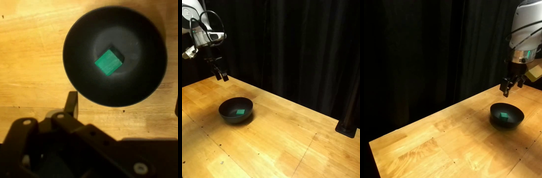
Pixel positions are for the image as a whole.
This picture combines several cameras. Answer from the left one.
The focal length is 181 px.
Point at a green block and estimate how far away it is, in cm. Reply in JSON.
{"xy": [109, 62], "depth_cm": 34.3}
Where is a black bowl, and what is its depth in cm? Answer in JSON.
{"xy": [143, 81], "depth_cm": 33.9}
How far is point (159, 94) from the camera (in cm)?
36.7
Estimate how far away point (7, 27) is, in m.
0.394
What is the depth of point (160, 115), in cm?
39.3
